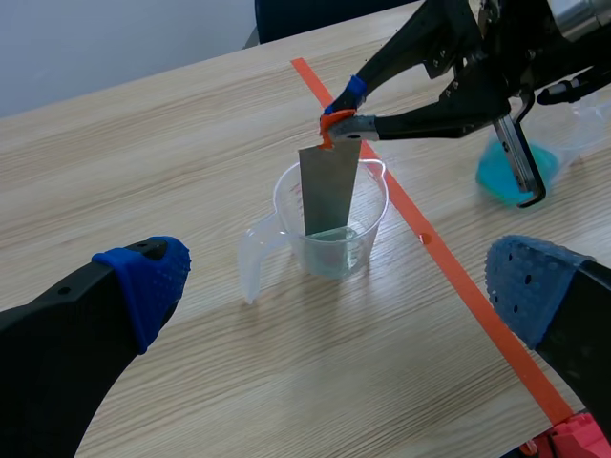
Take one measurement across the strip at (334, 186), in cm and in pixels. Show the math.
True size ~ 4.0 cm
Endpoints: (302, 189), (353, 185)
Size in pixels = sqrt((353 - 302)**2 + (189 - 185)**2) = 51 px
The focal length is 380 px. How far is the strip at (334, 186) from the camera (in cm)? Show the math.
Depth = focal length * true size / size in pixels = 380 * 4.0 / 51 = 29.8 cm
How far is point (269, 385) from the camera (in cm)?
31.0
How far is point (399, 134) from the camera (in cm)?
19.8
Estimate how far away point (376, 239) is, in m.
0.381
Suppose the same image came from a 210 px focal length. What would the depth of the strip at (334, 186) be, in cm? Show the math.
Depth = focal length * true size / size in pixels = 210 * 4.0 / 51 = 16.5 cm
